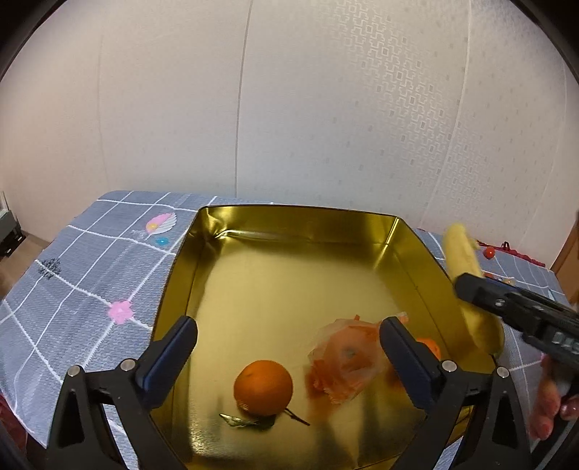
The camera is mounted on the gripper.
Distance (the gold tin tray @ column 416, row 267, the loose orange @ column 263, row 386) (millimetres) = 235
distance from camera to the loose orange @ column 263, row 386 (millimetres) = 120
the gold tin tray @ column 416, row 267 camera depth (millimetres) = 254
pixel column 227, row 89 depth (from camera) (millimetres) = 300
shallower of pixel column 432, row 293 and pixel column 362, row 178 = pixel column 432, row 293
